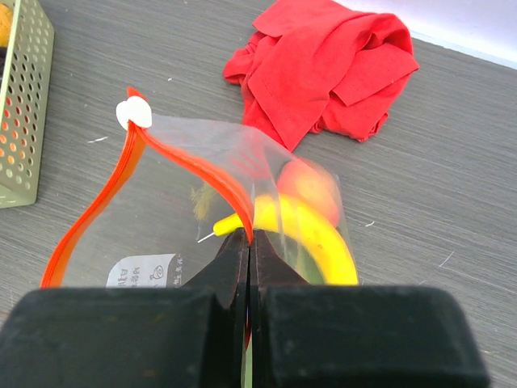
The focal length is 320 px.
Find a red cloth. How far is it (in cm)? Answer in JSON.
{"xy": [321, 65], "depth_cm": 33.6}
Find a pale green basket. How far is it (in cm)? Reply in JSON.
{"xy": [24, 90], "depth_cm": 34.7}
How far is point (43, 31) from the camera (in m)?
0.405
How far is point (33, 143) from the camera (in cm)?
35.8
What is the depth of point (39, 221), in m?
0.350
